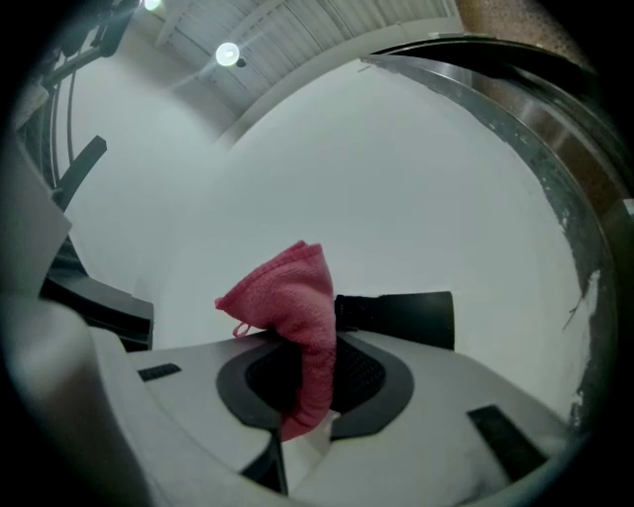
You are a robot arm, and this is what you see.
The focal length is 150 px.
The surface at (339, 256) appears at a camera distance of 0.139 meters.
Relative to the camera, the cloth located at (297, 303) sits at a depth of 0.062 meters.
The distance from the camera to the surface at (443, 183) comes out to 0.107 meters.
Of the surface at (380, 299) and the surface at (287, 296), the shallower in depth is the surface at (287, 296).
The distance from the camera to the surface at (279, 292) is 0.063 meters.
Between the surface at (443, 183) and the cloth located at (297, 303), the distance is 0.156 meters.
